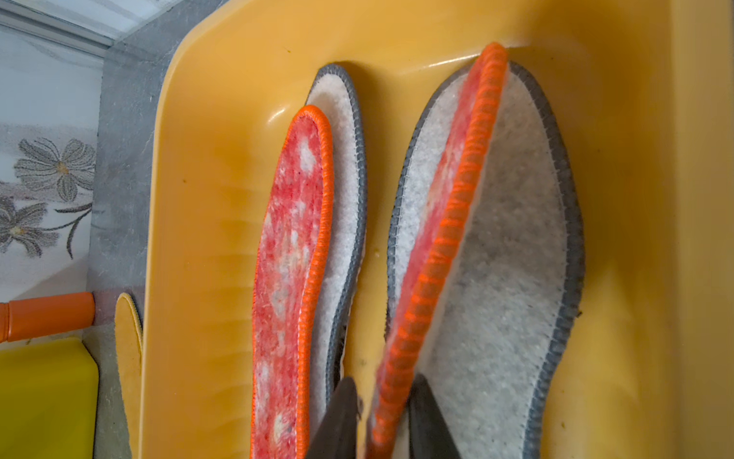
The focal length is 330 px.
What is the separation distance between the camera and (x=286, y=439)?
0.589 feet

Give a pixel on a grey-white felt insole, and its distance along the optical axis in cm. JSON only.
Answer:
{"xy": [508, 257], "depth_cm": 12.4}

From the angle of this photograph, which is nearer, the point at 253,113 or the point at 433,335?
the point at 433,335

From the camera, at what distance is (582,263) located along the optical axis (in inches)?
4.34

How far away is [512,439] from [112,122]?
63.2cm

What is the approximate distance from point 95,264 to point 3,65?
31.4 centimetres

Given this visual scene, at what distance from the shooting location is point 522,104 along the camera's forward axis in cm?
12.2

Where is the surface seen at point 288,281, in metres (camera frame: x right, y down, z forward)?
(-0.044, 0.027, 0.188)

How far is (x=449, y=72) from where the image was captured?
0.489ft

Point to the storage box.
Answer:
(634, 131)

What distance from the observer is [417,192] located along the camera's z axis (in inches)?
5.85

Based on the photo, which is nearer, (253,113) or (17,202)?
(253,113)

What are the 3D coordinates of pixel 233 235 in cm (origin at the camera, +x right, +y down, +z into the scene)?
(-9.4, 0.3, 23.5)

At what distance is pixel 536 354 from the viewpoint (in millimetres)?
116

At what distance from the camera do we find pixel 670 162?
58 millimetres

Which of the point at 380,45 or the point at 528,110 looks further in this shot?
the point at 380,45

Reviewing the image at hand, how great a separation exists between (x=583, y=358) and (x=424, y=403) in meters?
0.074

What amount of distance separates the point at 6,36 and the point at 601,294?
80.3 cm

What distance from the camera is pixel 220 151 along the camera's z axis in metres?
0.223
